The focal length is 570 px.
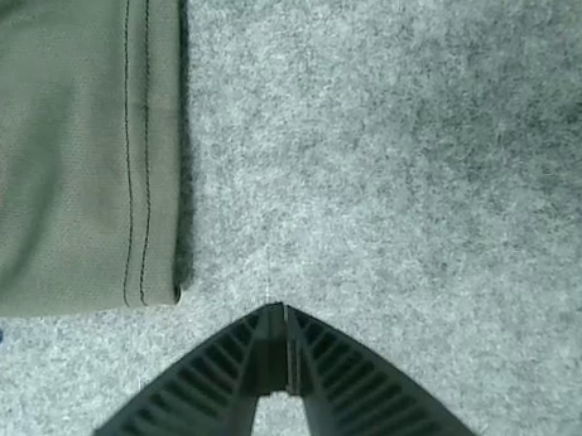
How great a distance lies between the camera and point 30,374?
0.244 metres

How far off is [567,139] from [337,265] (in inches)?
3.56

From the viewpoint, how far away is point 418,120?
19.9cm

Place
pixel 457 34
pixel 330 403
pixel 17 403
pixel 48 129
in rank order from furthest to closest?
pixel 17 403 → pixel 48 129 → pixel 457 34 → pixel 330 403

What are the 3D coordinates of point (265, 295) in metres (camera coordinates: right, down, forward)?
(-0.010, 0.030, 0.217)

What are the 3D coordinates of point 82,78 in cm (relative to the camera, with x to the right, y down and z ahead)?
(-7.5, -5.0, 21.0)

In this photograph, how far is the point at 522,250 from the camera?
0.642 feet

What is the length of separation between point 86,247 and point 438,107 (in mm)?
139

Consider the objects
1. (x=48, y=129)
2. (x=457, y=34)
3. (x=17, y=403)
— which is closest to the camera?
(x=457, y=34)

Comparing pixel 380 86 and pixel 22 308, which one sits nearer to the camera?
pixel 380 86

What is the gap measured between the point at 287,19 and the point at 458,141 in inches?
2.95

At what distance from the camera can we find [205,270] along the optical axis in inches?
8.72

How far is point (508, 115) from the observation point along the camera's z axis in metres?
0.193

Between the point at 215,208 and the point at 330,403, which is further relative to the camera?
the point at 215,208

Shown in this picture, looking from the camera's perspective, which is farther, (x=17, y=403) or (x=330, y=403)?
(x=17, y=403)

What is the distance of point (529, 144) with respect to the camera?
192 mm

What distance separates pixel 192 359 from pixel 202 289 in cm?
11.3

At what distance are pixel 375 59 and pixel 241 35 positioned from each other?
0.163ft

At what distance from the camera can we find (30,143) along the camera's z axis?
0.221 metres

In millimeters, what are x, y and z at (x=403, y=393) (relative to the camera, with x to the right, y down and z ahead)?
(20, 31, 98)

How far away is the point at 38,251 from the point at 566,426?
20.5 cm

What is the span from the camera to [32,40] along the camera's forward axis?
21.1 centimetres

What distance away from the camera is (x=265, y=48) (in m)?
0.208
